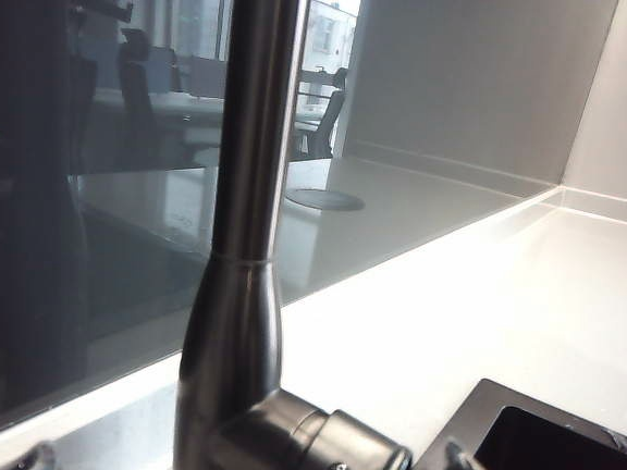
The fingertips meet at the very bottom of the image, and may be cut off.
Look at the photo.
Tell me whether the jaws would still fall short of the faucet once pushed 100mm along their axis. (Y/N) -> N
